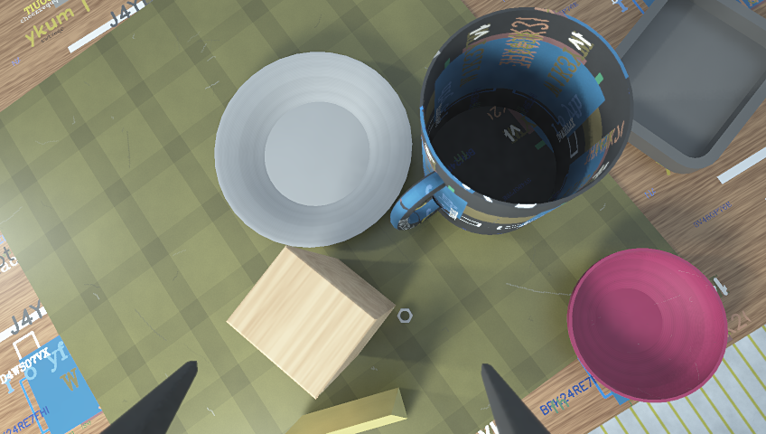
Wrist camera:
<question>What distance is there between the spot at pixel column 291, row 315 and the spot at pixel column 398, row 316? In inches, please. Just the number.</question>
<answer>5</answer>
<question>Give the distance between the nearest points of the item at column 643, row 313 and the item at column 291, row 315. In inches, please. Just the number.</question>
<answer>4</answer>
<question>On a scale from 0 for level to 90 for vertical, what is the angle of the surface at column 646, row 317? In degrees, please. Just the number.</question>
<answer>0</answer>
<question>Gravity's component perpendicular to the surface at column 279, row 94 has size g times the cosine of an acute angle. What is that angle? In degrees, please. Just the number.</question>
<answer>30</answer>
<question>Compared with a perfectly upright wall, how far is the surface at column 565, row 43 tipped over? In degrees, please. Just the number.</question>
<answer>0</answer>
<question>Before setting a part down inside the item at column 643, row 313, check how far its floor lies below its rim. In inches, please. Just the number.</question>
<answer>1</answer>
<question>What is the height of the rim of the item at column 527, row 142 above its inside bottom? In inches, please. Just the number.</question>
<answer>5</answer>
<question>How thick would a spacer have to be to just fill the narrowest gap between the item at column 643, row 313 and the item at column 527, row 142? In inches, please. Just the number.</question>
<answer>2</answer>
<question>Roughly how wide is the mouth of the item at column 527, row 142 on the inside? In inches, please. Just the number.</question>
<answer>4</answer>
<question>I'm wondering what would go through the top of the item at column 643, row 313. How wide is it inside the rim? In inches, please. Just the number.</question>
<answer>4</answer>
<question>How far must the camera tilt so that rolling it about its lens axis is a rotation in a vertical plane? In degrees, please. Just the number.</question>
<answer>81</answer>
